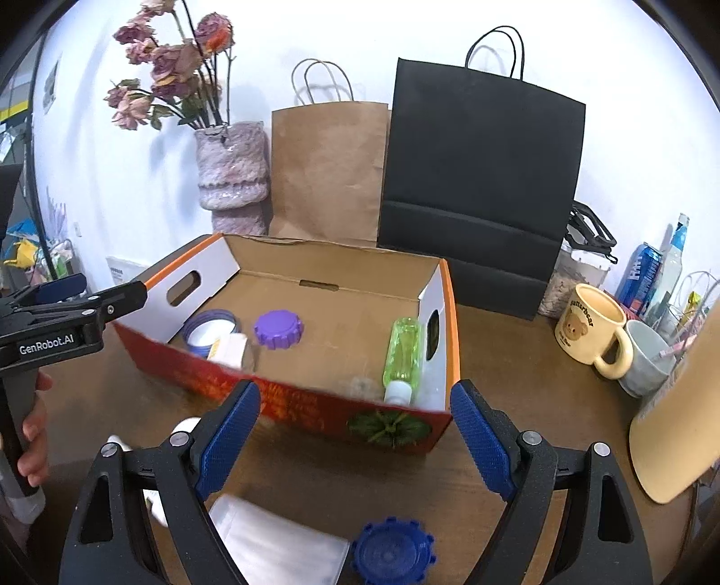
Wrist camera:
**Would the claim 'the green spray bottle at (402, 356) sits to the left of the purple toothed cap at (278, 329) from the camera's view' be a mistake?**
yes

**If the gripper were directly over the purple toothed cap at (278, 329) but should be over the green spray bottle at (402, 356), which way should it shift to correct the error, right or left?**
right

